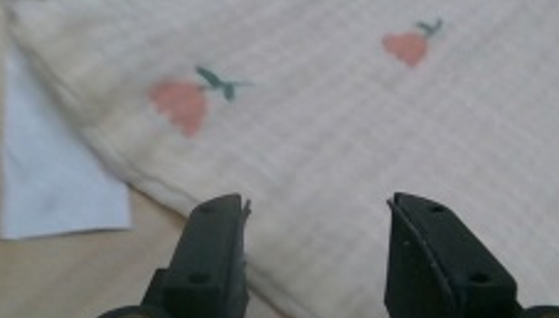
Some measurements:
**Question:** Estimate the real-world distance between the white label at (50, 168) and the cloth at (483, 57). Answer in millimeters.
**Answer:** 144mm.

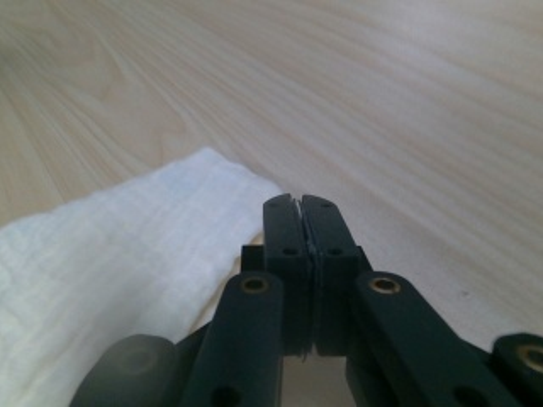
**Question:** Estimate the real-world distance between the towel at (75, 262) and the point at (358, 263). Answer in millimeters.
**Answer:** 135mm.

